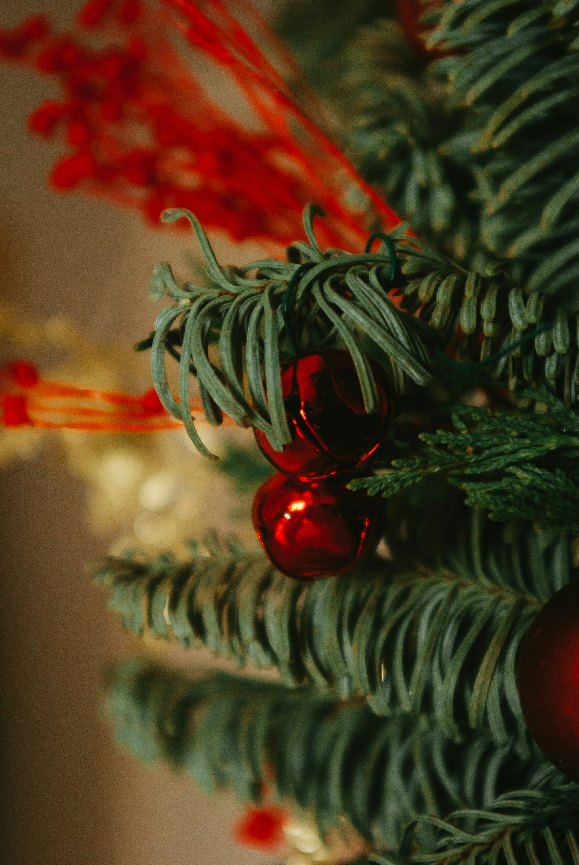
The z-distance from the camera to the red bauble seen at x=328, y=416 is 18.2 centimeters.
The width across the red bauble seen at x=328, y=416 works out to 2.9 centimeters.
